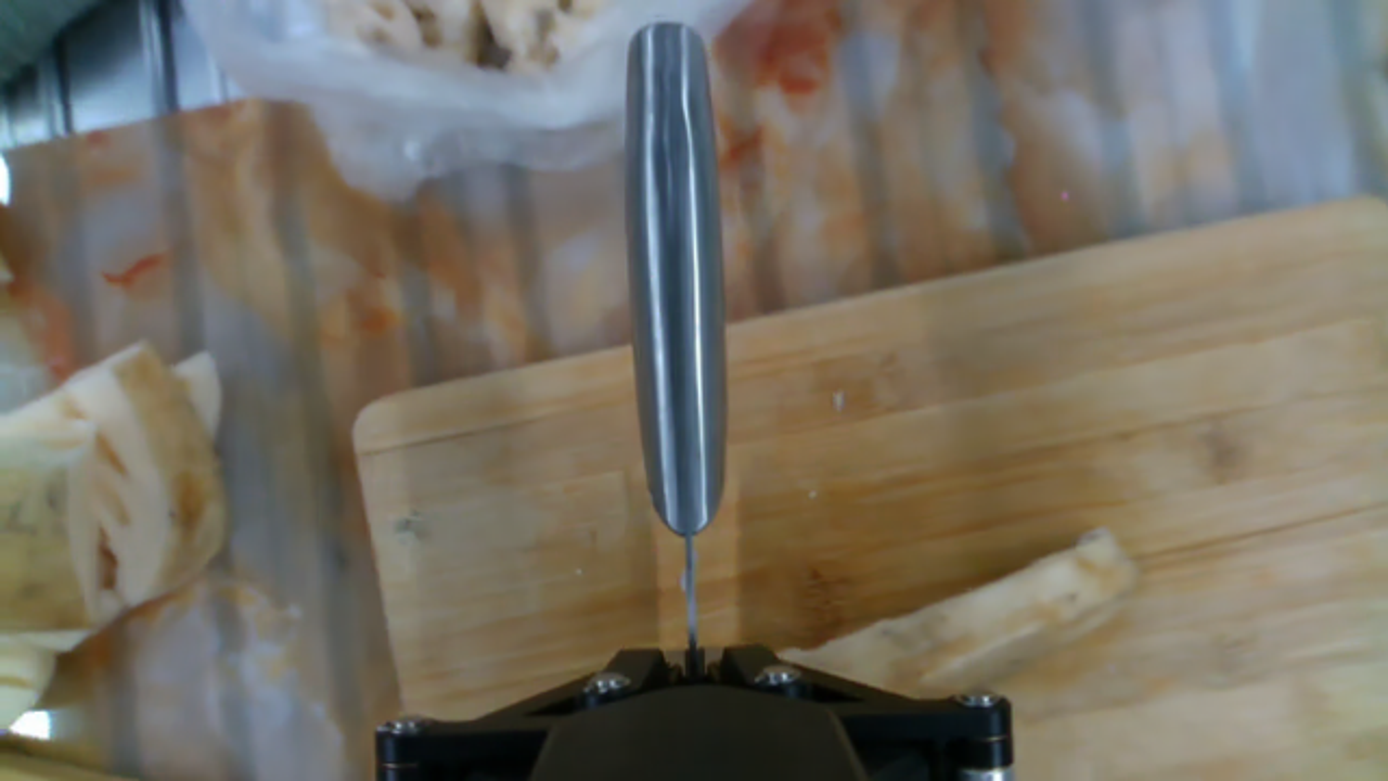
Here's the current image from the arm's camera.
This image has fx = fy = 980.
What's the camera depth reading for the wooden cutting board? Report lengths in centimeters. 30 cm
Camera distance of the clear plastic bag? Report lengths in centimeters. 30 cm
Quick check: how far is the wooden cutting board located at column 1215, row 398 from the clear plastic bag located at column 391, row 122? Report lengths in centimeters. 27 cm
